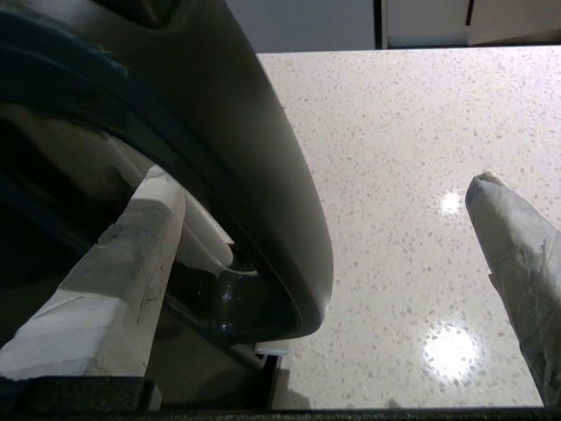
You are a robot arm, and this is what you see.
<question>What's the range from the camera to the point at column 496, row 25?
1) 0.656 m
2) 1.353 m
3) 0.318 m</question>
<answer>2</answer>
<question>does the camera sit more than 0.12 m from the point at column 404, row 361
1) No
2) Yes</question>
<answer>2</answer>
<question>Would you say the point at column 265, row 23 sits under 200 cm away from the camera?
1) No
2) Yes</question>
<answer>2</answer>
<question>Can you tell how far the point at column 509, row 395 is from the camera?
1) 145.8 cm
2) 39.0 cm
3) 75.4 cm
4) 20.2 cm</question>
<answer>4</answer>
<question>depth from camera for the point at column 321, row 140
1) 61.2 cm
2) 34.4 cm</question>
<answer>2</answer>
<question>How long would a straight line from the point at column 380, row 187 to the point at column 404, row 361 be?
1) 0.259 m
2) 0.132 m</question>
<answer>2</answer>
